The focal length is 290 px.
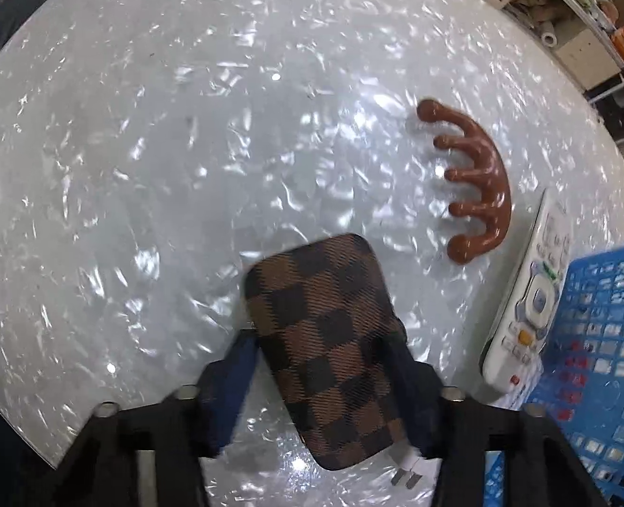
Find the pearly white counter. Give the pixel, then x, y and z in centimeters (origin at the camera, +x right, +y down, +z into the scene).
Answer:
(141, 162), at (-9.2, -4.9, 13.2)

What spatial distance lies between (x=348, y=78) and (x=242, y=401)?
7.07 inches

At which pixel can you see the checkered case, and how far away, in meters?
(326,351), 0.109 meters

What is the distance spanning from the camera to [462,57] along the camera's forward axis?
177 mm

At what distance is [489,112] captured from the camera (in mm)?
174

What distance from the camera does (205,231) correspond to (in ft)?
0.443

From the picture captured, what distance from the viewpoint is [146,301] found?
127 mm

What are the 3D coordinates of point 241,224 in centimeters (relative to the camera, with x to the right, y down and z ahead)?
(-3.4, -1.4, 13.8)

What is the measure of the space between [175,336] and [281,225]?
0.250ft

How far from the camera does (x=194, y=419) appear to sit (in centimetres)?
6.8

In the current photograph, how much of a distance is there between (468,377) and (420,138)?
0.151 metres

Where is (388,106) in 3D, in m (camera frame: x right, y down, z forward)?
(0.046, -0.091, 0.159)

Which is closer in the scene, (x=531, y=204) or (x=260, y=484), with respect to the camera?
(x=260, y=484)

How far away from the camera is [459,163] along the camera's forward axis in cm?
16.3

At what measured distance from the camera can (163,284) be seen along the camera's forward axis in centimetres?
12.9

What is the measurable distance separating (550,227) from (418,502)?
211 mm

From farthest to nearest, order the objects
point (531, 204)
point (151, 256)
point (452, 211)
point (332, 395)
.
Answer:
point (531, 204) → point (452, 211) → point (151, 256) → point (332, 395)

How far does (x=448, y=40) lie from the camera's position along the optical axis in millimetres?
178
